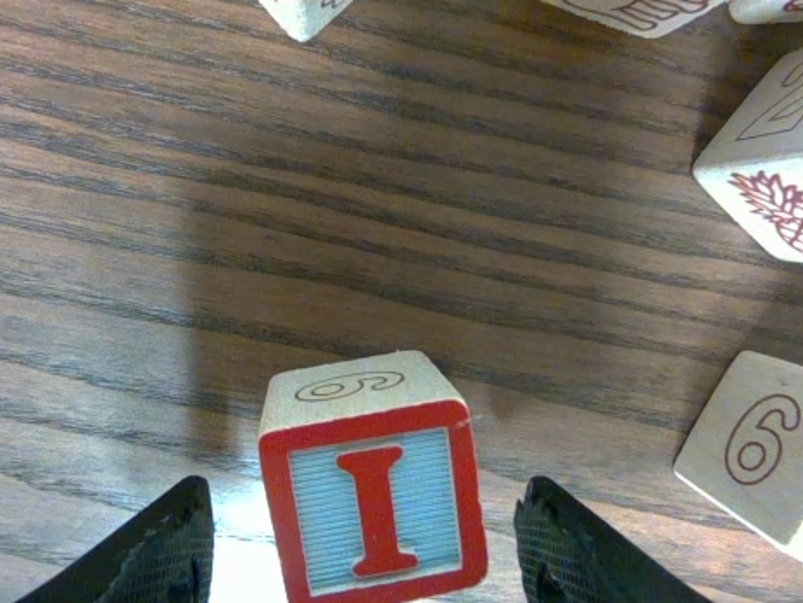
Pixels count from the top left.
(1) If a laser dot intended for the block at (368,469) fell on the cube at (798,166), would the dot be off to the left or right of where it should be?
A) left
B) right
Solution: B
(2) To group a napkin with the cube at (798,166), which side of the photo, right or left, should it be placed on?
A) right
B) left
Solution: A
(3) Viewing this photo on a small screen that starts at the top and scrolls down, which of the block at (368,469) or the cube at (798,166) comes into view last?
A) the block
B) the cube
Solution: A
